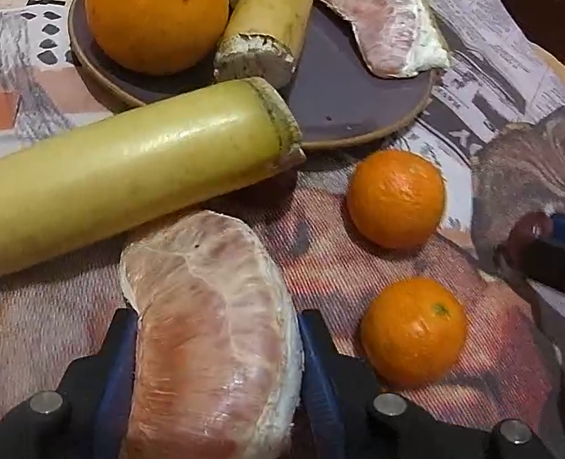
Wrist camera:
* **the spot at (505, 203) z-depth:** 18.9 cm.
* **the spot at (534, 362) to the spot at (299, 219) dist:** 10.8 cm.
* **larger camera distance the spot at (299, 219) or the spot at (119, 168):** The spot at (299, 219).
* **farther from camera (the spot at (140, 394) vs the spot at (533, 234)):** The spot at (533, 234).
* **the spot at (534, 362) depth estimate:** 14.0 cm.
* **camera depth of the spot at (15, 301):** 11.4 cm.
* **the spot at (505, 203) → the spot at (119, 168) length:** 17.0 cm.
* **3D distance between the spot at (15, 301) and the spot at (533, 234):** 18.6 cm.
